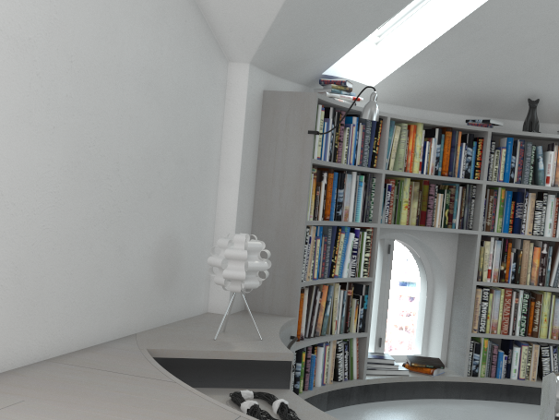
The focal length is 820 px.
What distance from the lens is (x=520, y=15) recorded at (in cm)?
548

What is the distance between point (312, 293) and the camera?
5.32 metres

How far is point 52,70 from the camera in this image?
10.3ft

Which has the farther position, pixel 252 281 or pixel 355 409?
pixel 355 409

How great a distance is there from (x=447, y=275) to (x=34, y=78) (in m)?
4.19

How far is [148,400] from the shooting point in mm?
2802

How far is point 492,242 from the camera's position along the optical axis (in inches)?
243

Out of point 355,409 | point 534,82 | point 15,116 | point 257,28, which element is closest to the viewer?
point 15,116

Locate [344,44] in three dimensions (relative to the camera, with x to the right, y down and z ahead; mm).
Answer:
(412, -1043, 5196)

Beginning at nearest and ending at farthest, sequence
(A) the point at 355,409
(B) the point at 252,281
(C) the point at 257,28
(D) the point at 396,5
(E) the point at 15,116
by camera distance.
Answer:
(E) the point at 15,116 → (B) the point at 252,281 → (C) the point at 257,28 → (D) the point at 396,5 → (A) the point at 355,409

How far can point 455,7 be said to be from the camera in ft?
17.9

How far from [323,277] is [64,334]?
89.0 inches

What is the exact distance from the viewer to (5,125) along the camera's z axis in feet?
9.56

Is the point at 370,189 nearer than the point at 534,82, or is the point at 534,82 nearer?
the point at 370,189

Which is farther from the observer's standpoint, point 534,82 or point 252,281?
point 534,82

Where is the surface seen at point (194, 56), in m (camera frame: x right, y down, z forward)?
(-0.45, -0.81, 4.35)

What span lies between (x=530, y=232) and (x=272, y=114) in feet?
7.94

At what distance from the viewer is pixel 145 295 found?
4.06 metres

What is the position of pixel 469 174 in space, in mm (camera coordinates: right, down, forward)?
(1435, -270, 6149)

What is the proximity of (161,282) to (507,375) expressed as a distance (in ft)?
10.6

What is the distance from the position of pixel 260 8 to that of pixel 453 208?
8.39ft

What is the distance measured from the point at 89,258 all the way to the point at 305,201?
5.72ft

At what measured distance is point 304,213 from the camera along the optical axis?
16.2 ft
